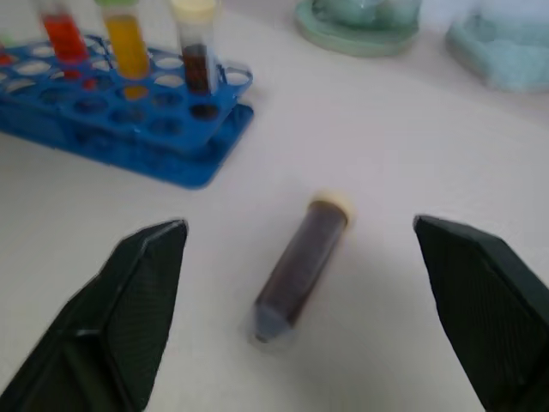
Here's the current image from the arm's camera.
Q: Measure the width of the brown tube from the image.
A: 2.6 centimetres
Q: What distance separates the brown tube from the camera?
A: 20.2 centimetres
Q: From the image, estimate how long the brown tube really is.
A: 10.3 centimetres
